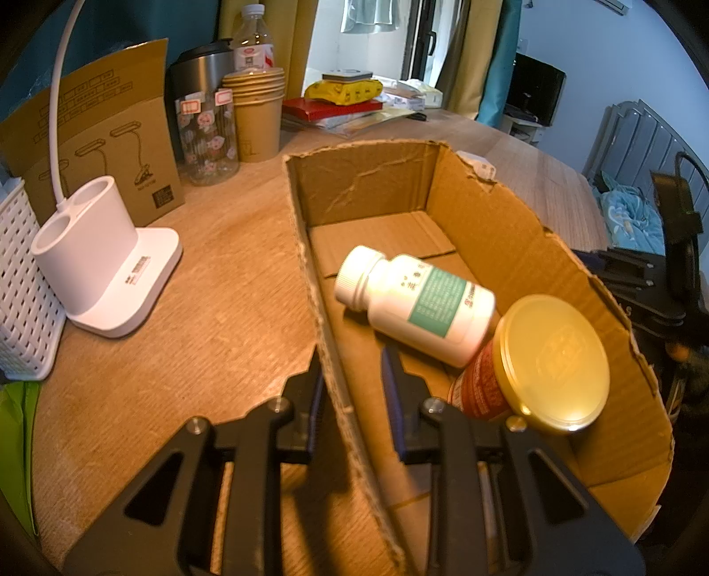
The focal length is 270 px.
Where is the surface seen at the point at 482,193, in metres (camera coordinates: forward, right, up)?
(0.158, 0.086, 0.061)

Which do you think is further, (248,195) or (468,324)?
(248,195)

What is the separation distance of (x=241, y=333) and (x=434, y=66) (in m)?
1.302

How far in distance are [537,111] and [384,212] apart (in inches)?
73.23

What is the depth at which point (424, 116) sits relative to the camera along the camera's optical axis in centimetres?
48.8

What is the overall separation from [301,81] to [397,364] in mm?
518

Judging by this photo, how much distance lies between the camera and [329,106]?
37.3 centimetres

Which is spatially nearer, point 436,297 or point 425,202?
point 436,297

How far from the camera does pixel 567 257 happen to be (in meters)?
0.105

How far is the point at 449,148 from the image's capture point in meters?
0.177

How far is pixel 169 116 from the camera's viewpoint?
229 millimetres

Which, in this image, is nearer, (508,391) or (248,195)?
(508,391)

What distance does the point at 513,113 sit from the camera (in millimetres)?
972

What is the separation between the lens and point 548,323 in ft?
0.271

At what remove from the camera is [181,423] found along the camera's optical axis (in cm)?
10.6

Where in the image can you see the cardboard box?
[330,368]

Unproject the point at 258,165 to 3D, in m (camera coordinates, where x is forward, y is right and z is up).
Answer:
(0.291, -0.113, 0.145)

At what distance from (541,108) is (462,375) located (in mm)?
1973
